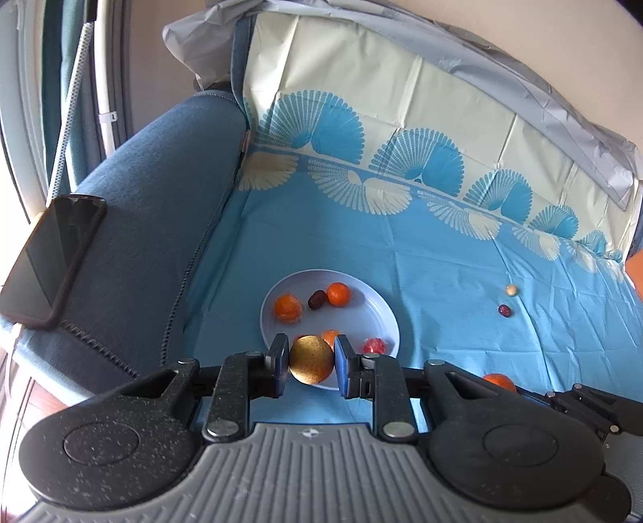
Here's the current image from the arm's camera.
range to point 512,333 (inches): 19
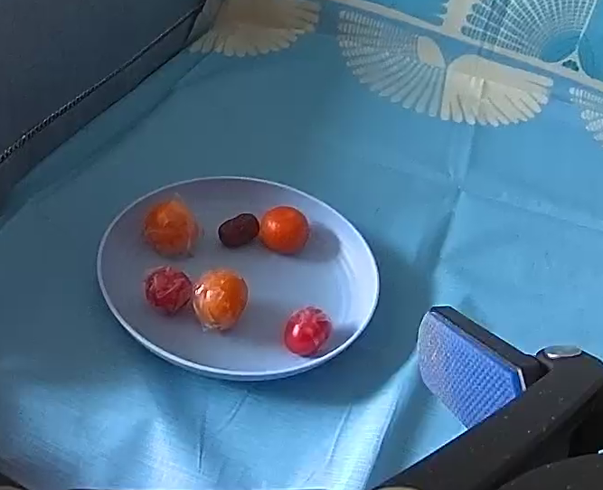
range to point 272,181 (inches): 23
